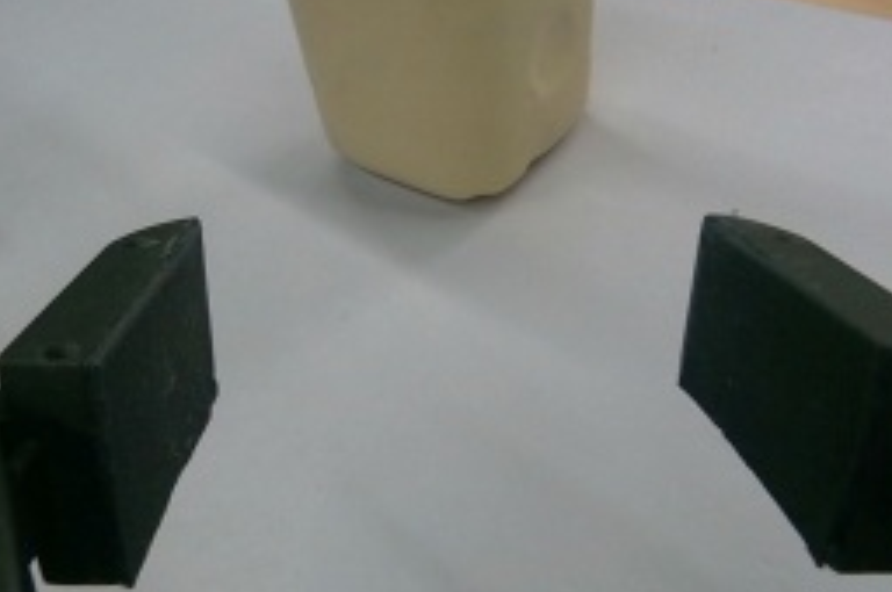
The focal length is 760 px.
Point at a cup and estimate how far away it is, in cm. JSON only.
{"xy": [437, 19], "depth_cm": 21.4}
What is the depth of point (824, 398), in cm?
8.1
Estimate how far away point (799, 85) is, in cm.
29.4
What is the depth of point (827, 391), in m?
0.08
